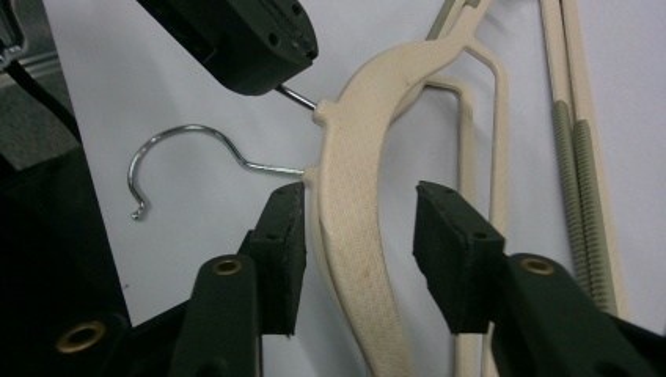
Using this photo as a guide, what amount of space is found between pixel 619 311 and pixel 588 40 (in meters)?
0.17

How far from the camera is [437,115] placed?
17.5 centimetres

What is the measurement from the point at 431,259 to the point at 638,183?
142 millimetres

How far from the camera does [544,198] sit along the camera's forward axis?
15.4 cm

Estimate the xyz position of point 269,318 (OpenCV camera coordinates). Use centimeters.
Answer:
(-1.3, 2.7, 7.1)

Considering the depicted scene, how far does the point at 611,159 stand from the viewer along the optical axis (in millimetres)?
167

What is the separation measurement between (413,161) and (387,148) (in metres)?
0.01

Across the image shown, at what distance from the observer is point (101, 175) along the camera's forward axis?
0.491 feet

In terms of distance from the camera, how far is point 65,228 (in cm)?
24.1

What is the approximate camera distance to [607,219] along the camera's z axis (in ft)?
0.49

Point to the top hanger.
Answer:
(354, 206)

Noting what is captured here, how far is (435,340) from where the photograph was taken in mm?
122

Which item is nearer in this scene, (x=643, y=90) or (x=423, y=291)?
(x=423, y=291)

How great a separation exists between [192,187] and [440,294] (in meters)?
0.11

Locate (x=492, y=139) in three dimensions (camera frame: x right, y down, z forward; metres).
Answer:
(0.080, -0.024, 0.169)

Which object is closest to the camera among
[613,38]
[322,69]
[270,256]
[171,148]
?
[270,256]

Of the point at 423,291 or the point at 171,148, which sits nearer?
the point at 423,291

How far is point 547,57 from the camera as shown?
0.664 feet
